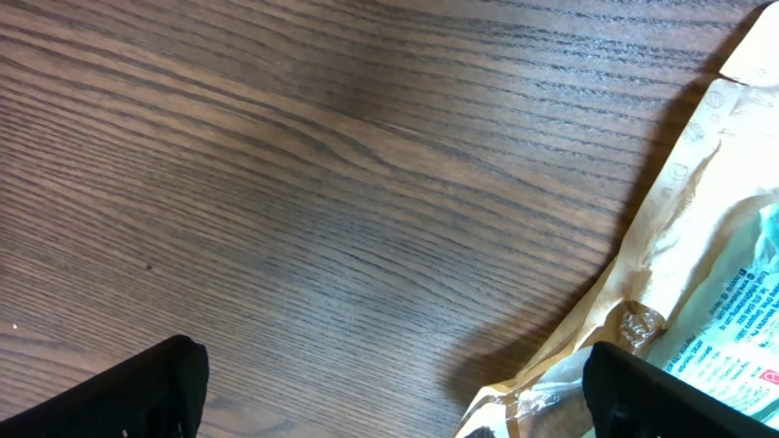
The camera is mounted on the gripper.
My camera shows the crinkled tan packet at pixel 718,180; should I move up or down in this frame to point straight at it?
Options: up | down
Answer: up
How much farther forward along the approach axis is the crinkled tan packet at pixel 718,180 than the fingertips?
Options: 5.9 centimeters | 3.1 centimeters
Answer: 5.9 centimeters
Is the crinkled tan packet at pixel 718,180 located on the left relative to the gripper in this image?
Options: Yes | No
Answer: No
